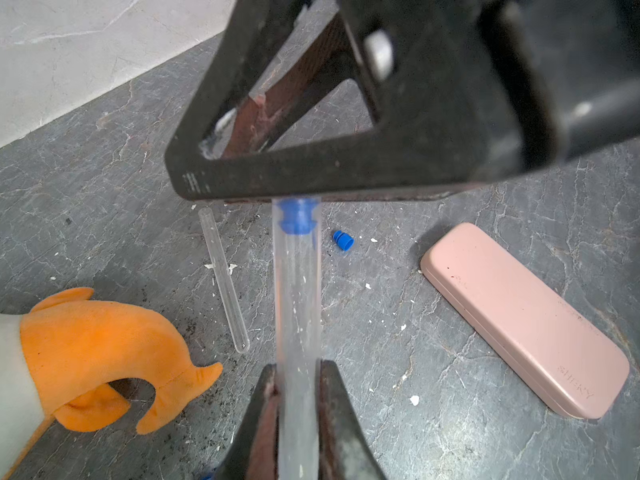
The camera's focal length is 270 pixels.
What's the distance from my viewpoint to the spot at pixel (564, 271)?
30.5 centimetres
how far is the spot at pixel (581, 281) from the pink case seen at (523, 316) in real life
10.9 centimetres
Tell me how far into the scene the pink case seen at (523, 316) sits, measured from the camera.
25.0 centimetres
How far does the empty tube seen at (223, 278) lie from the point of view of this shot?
26.7 centimetres
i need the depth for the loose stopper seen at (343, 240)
28.9 centimetres
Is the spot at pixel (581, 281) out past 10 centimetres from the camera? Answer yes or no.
yes
